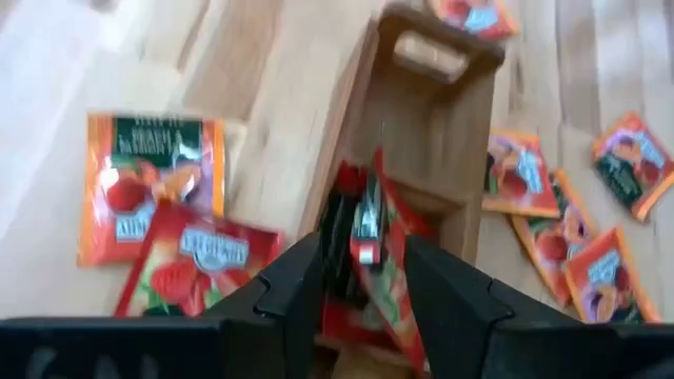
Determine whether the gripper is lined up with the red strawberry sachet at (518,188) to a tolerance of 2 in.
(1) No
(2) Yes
1
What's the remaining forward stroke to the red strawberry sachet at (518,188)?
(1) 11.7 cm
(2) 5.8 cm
1
